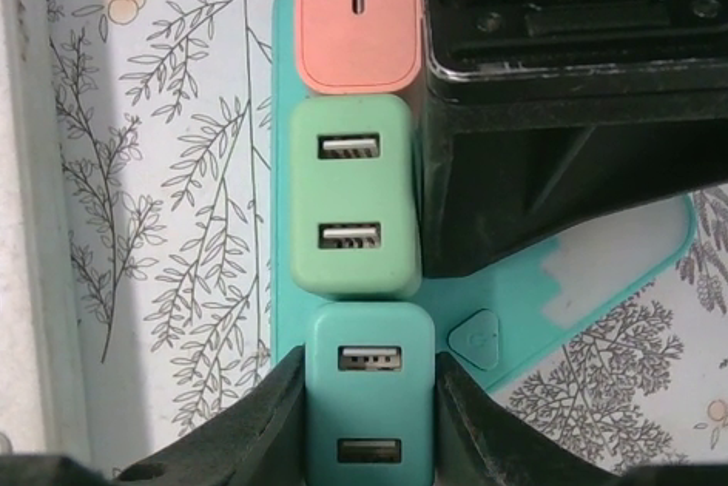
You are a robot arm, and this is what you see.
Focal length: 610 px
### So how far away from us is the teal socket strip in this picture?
211 mm.

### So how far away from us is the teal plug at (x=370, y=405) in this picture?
118 mm.

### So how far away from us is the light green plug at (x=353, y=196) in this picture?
119 mm.

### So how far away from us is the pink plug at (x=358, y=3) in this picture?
128 mm.

